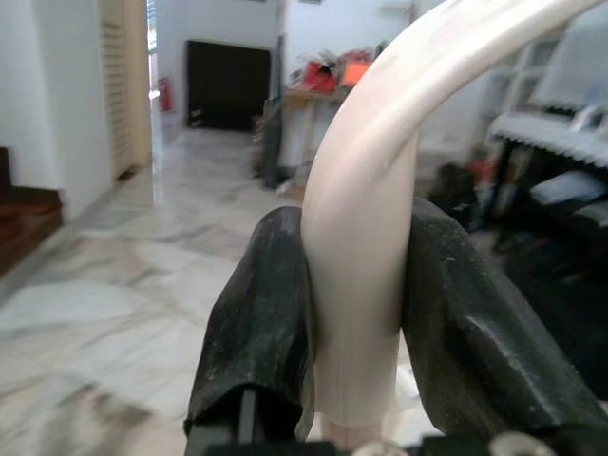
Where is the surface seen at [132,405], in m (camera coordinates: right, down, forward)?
(-0.445, 0.474, 0.972)

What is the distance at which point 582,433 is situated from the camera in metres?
0.069

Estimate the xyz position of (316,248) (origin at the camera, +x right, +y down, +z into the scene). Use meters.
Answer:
(0.002, 0.005, 0.070)

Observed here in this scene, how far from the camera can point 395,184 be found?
0.063m

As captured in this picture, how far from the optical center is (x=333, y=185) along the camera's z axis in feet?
0.212

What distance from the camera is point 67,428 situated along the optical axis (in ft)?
2.968

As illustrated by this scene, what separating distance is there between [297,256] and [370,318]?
21 millimetres

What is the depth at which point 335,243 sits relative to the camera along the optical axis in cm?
6.8

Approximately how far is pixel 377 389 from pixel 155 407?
106.8cm

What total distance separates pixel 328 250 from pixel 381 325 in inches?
0.88

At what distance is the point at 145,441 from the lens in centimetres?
89.8

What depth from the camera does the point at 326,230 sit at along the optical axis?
6.7cm

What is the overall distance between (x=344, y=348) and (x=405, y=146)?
1.75 inches

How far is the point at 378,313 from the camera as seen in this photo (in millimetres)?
76

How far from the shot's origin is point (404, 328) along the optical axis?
0.080 m

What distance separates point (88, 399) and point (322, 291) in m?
1.153

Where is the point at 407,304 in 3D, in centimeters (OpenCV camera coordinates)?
(2.0, 1.6, 7.4)
